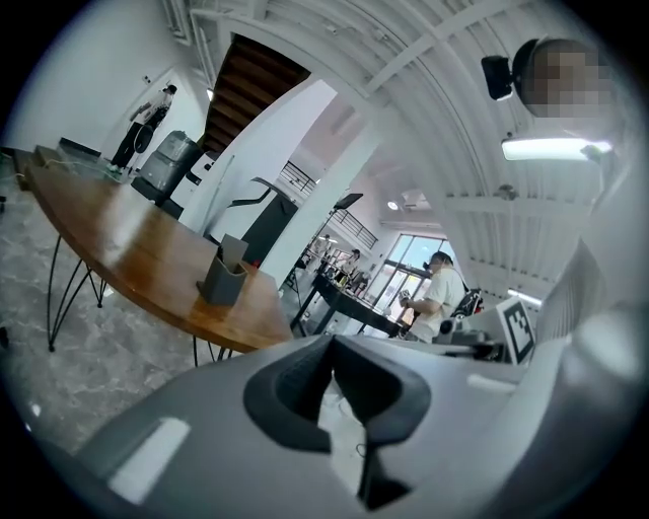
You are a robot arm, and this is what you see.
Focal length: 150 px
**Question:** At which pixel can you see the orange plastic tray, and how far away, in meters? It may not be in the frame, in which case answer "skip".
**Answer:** skip

